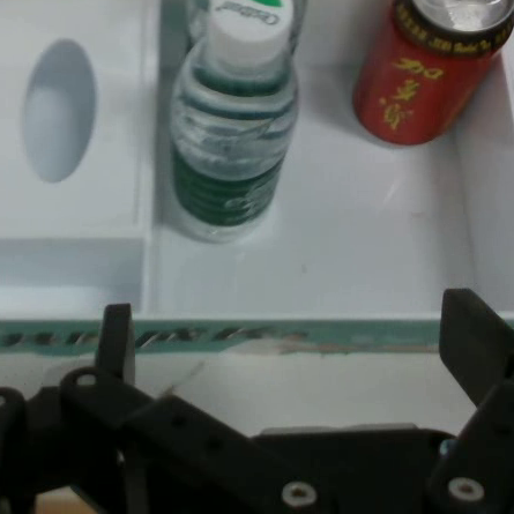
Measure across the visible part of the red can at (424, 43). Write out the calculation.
Actual size ≈ 6.1 cm
Edge pixels: (383, 26), (489, 70)
Apparent size = √((489 − 383)² + (70 − 26)²) = 115 px
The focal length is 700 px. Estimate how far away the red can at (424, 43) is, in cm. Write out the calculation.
Distance = focal length × actual size ÷ apparent size = 700 × 6.1 ÷ 115 = 37.1 cm
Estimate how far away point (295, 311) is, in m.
0.413
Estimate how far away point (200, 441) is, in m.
0.107
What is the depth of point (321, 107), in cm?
46.1
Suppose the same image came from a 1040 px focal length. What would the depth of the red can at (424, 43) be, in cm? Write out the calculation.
Distance = focal length × actual size ÷ apparent size = 1040 × 6.1 ÷ 115 = 55.2 cm
